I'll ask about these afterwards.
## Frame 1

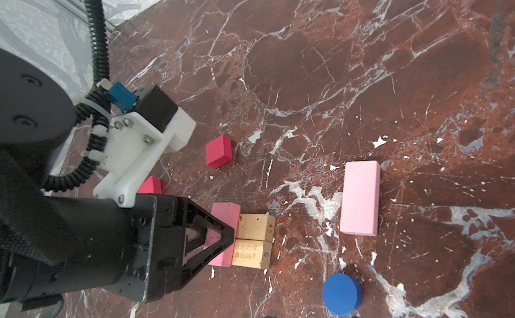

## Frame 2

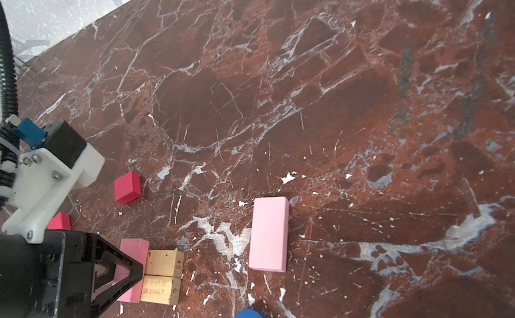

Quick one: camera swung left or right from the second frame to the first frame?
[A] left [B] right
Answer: [A] left
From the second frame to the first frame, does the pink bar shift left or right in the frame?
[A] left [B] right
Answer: [B] right
